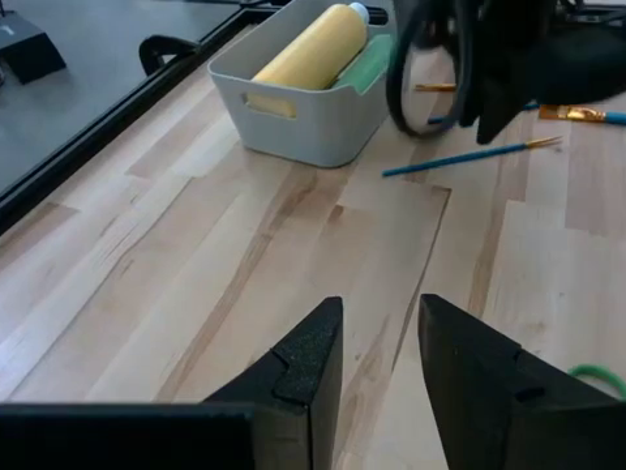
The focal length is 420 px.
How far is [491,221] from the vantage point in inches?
12.43

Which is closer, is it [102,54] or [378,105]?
[378,105]

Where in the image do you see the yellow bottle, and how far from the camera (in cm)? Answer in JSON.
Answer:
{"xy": [311, 46], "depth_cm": 37.9}

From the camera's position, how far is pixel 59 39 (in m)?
3.19

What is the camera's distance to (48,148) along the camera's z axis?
2205 mm

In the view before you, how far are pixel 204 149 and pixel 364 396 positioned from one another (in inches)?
11.75

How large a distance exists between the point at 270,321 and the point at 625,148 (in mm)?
334

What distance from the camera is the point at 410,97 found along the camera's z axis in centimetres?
44.6

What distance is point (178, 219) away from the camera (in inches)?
14.56

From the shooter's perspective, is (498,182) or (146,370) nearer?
(146,370)

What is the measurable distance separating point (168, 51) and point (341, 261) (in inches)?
16.05

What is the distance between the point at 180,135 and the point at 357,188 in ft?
0.70

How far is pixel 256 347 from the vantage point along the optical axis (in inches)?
10.87

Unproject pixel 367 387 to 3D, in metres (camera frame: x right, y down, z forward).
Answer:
(0.032, 0.090, 0.247)

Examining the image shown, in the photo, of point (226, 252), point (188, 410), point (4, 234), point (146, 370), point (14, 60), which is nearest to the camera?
point (188, 410)

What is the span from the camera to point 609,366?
23.0 centimetres

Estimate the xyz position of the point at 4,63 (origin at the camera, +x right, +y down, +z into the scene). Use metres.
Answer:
(-1.898, -1.058, 2.727)

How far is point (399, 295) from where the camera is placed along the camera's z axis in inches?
11.21
